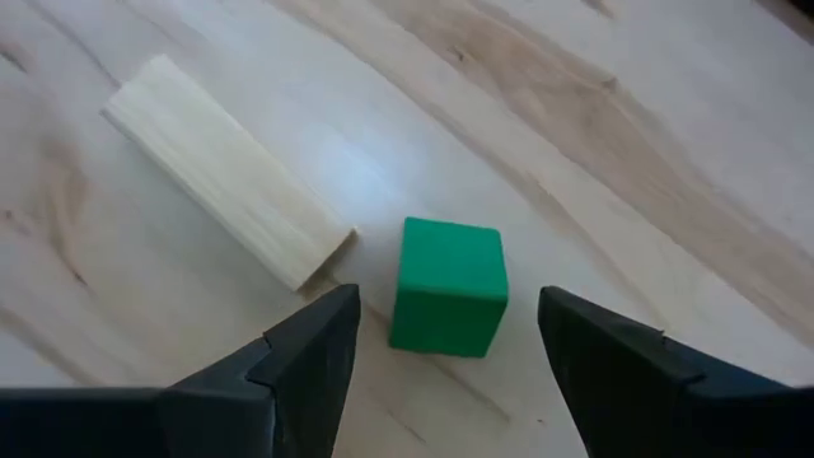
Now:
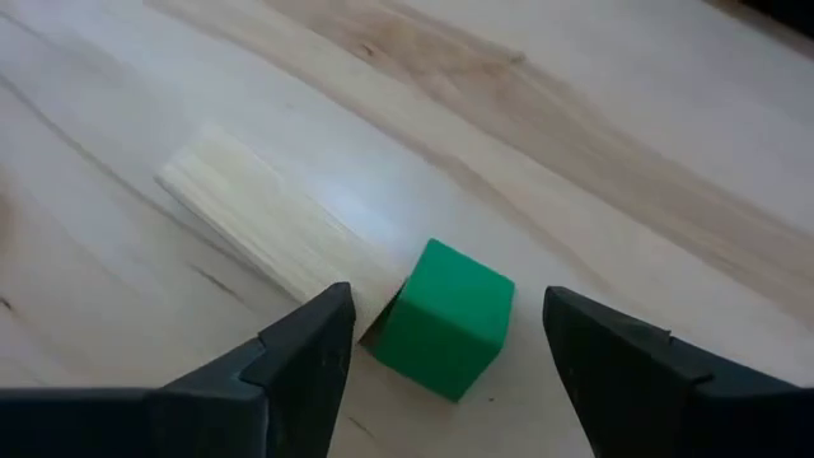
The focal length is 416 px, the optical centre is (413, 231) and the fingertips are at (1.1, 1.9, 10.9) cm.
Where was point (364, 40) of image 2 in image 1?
[456, 43]
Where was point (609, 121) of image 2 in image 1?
[693, 159]
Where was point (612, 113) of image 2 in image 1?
[696, 152]
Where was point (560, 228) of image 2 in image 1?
[626, 260]
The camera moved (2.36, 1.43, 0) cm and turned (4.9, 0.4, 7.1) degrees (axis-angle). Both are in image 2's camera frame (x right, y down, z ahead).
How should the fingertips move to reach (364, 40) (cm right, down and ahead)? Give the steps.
In image 1: (456, 43)
Lens distortion: small
Without the rotation = (456, 43) rotated by (-4.9, -0.4, -7.1) degrees = (431, 81)
Disparity in x = 431 - 364 = 67 px
Pixels from centre = 431 - 413 = 18 px
Depth = (focal length * move right - pixels from centre * move ahead) / disparity = (416 * 2.36 - 18 * 0) / 67 = (981.76 - 0) / 67 = 981.76 / 67 = 14.7 cm
Right of the camera = (x - centre x) * depth / focal length = (364 - 413) * 14.7 / 416 = -1.7 cm
Down from the camera = (y - centre y) * depth / focal length = (40 - 231) * 14.7 / 416 = -6.7 cm
From the fingertips = (right, down, depth) - fingertips = (-1.7, -6.7, 14.7) - (1.1, 1.9, 10.9) = (-2.8, -8.6, 3.8) cm
Between the fingers? no
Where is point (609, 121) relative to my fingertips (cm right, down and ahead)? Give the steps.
In image 1: (693, 159)
Lens distortion: small
Without the rotation = (693, 159) rotated by (-4.9, -0.4, -7.1) degrees = (676, 162)
Disparity in x = 676 - 609 = 67 px
Pixels from centre = 676 - 413 = 263 px
Depth = (focal length * move right - pixels from centre * move ahead) / disparity = (416 * 2.36 - 263 * 0) / 67 = (981.76 - 0) / 67 = 981.76 / 67 = 14.7 cm
Right of the camera = (x - centre x) * depth / focal length = (609 - 413) * 14.7 / 416 = 6.9 cm
Down from the camera = (y - centre y) * depth / focal length = (121 - 231) * 14.7 / 416 = -3.9 cm
From the fingertips = (right, down, depth) - fingertips = (6.9, -3.9, 14.7) - (1.1, 1.9, 10.9) = (5.8, -5.8, 3.8) cm
Between the fingers? no
